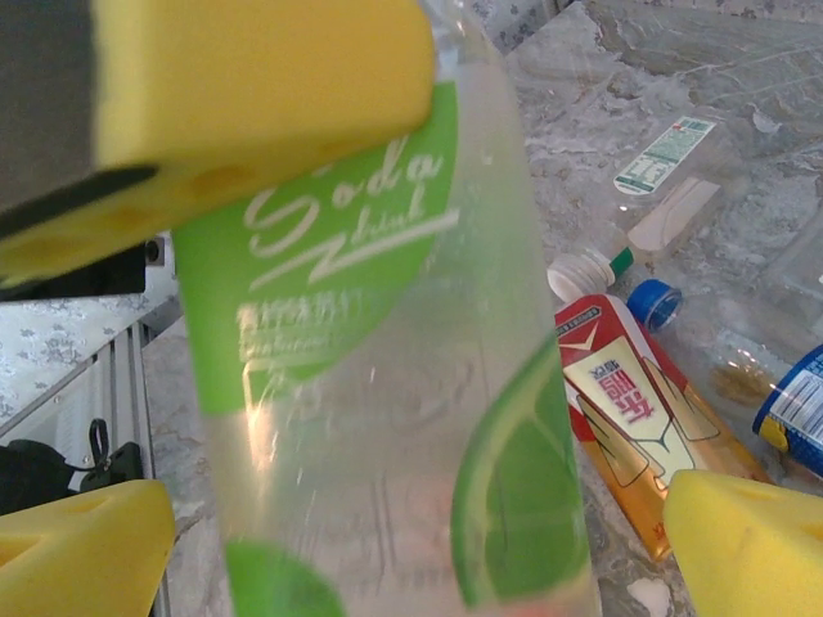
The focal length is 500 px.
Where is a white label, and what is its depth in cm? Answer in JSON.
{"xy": [647, 172], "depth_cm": 33.8}
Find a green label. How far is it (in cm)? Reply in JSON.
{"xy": [292, 270], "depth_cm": 6.6}
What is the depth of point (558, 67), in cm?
56.2
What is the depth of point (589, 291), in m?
0.334
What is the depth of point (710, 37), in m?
0.477
